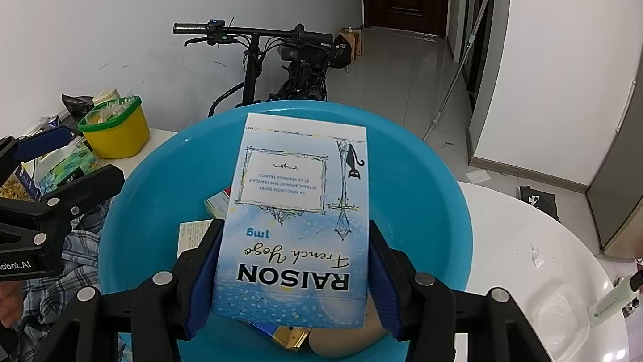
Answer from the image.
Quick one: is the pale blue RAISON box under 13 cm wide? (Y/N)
Y
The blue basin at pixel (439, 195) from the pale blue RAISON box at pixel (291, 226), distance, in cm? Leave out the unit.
18.7
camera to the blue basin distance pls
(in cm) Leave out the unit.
22.6
